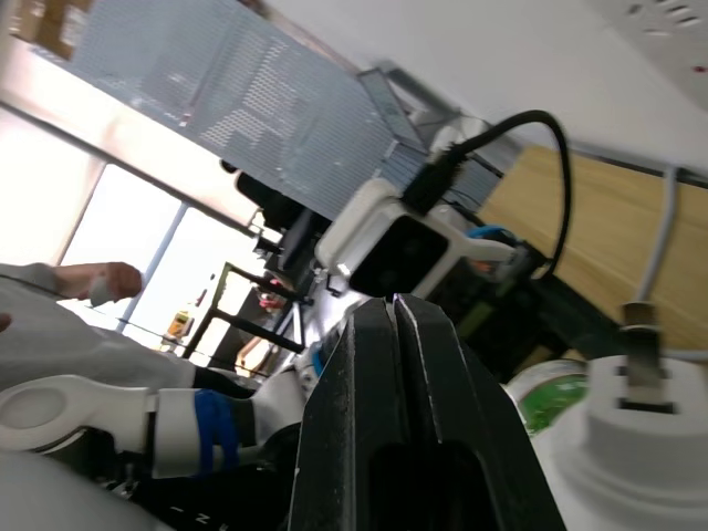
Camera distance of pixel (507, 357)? 194 mm
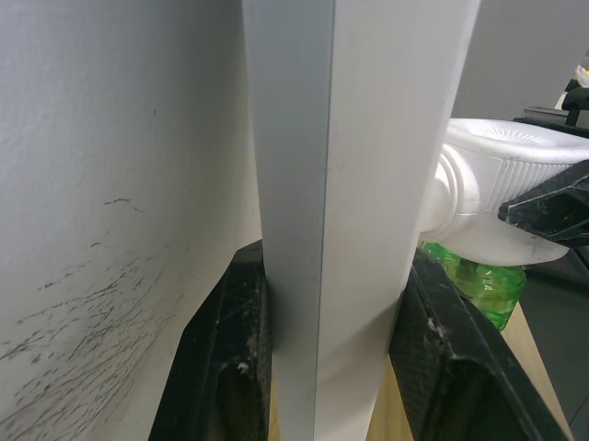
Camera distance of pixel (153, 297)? 112 mm
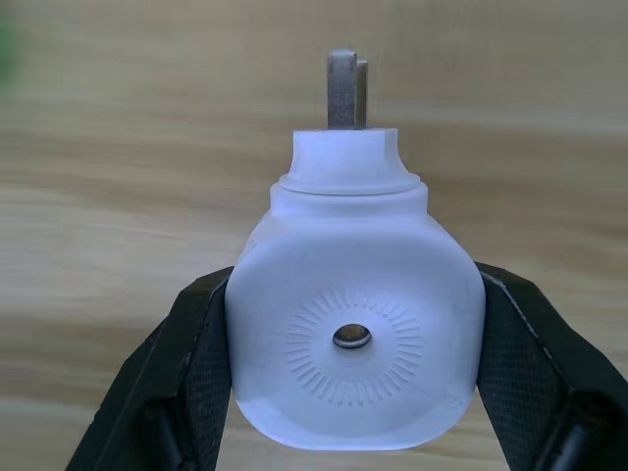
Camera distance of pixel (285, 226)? 79 mm
